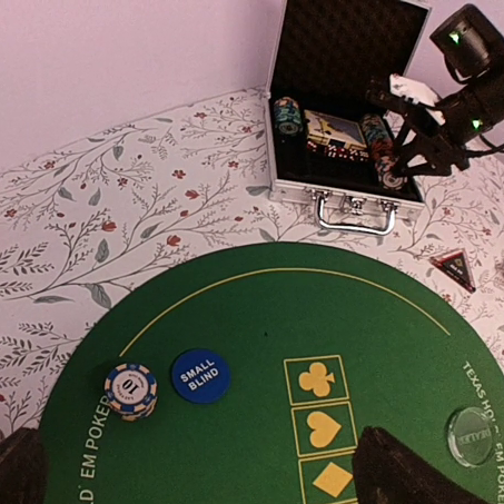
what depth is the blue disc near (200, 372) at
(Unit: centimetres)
31.0 cm

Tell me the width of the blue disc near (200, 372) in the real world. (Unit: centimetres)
4.8 cm

